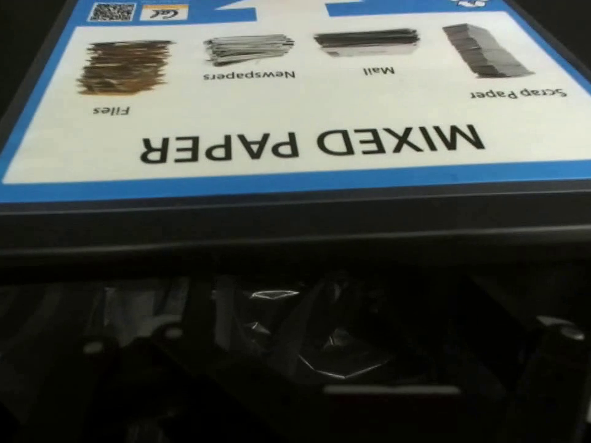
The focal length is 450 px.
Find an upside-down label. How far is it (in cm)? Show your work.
Location: (287, 104)
Opposite edges: (25, 103), (587, 79)
Apparent size = sqrt((587 - 25)**2 + (103 - 79)**2) = 563 px
Physical size ~ 28.3 cm
Distance = focal length * physical size / apparent size = 450 * 28.3 / 563 = 22.6 cm
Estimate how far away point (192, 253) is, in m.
0.163
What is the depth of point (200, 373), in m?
0.093
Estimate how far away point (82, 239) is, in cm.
16.4
